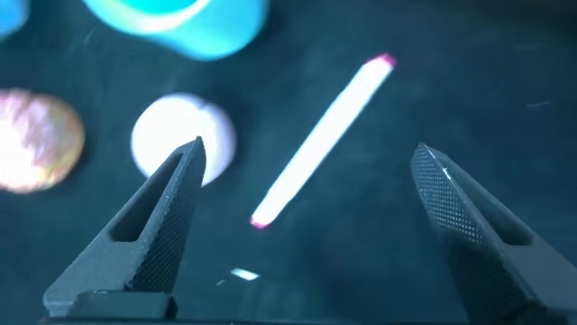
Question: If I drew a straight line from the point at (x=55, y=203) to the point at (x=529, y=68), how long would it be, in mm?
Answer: 408

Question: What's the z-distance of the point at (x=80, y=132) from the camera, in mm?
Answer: 257

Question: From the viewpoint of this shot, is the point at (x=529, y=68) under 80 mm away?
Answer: No

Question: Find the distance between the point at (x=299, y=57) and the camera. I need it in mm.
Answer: 223

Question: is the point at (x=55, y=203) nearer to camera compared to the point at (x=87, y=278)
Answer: No

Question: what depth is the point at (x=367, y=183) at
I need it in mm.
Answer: 229

